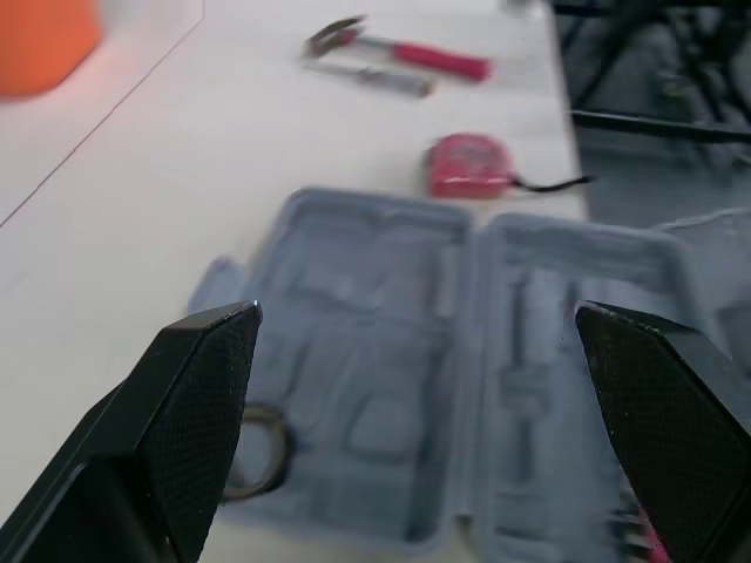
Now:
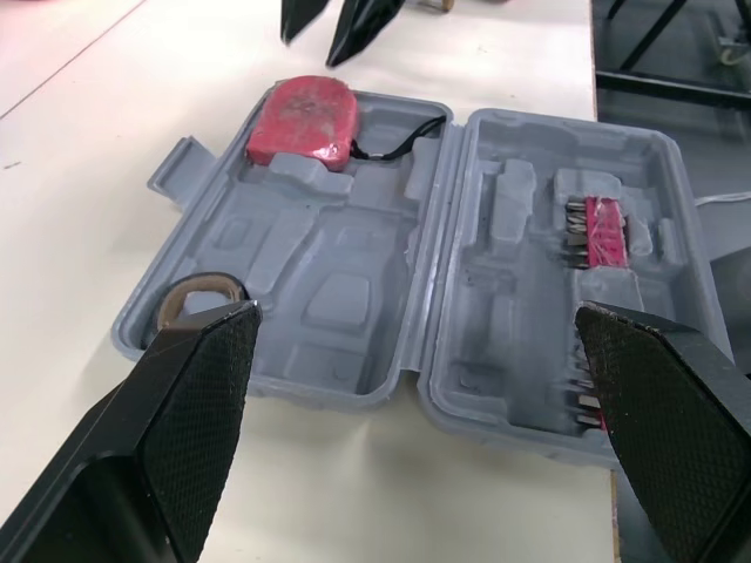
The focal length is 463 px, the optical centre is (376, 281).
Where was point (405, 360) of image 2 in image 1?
[455, 500]
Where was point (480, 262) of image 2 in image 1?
[514, 380]
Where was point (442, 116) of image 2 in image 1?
[463, 222]
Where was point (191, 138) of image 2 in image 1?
[227, 257]
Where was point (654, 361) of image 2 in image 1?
on the gripper
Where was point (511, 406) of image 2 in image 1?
[559, 543]
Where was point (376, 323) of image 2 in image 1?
[418, 452]
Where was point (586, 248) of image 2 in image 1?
hidden
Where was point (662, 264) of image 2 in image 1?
hidden
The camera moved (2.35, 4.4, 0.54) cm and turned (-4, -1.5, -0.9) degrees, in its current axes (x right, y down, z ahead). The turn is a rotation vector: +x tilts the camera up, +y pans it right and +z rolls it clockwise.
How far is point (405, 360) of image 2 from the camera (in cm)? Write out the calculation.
Match in image 1: (455, 500)
Lens distortion: small
With the camera's turn undone = (455, 500) rotated by (4, 1.5, 0.9) degrees = (462, 464)
Shift in y = 464 - 360 = 104 px
Pixels from centre = 464 - 281 = 183 px
Depth = (focal length · move down - pixels from centre · move ahead) / shift = (463 · 4.4 - 183 · 0.54) / 104 = (2037.2 - 98.82) / 104 = 1938.38 / 104 = 18.6 cm
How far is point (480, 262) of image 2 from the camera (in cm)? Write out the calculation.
Match in image 1: (514, 380)
Lens distortion: small
With the camera's turn undone = (514, 380) rotated by (4, 1.5, 0.9) degrees = (524, 350)
Shift in y = 350 - 262 = 88 px
Pixels from centre = 350 - 281 = 69 px
Depth = (focal length · move down - pixels from centre · move ahead) / shift = (463 · 4.4 - 69 · 0.54) / 88 = (2037.2 - 37.26) / 88 = 1999.94 / 88 = 22.7 cm
